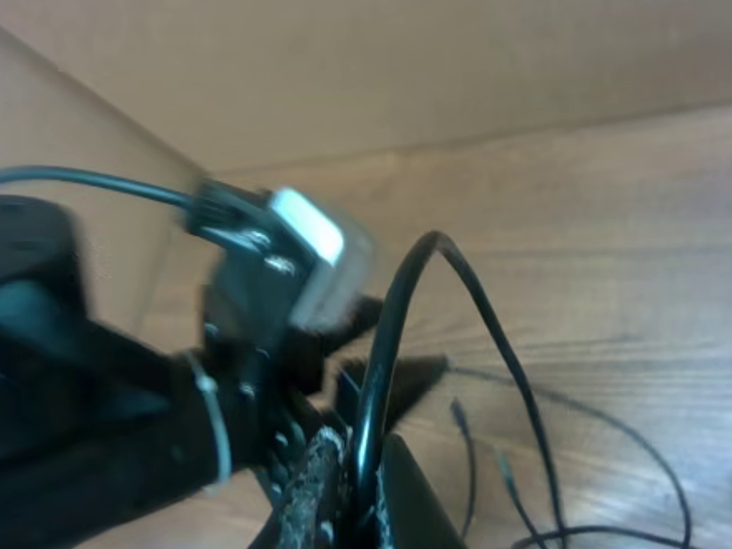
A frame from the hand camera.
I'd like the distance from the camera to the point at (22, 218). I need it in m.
~0.164 m.
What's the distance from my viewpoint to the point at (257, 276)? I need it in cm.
~20.9 cm.
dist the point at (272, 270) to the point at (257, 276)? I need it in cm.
~1.0 cm.
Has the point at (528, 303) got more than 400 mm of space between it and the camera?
Yes.
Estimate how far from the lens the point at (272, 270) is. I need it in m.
~0.202 m.
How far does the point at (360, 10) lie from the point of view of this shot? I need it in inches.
~22.0 in.
